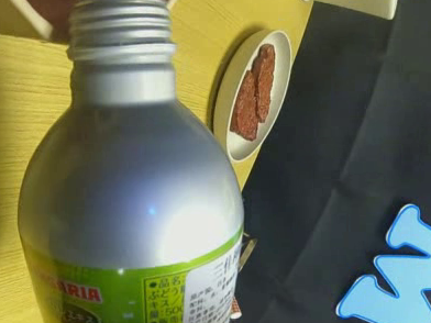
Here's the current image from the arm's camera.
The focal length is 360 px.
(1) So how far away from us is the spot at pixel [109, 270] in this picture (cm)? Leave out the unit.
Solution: 7.4
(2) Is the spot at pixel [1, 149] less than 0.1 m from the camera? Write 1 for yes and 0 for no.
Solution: 0
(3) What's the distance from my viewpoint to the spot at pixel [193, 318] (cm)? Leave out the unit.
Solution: 8.7
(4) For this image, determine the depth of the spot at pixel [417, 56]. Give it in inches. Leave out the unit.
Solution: 24.9
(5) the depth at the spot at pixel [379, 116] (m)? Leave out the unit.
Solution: 0.677
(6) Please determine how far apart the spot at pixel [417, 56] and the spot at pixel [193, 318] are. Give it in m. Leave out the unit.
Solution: 0.758
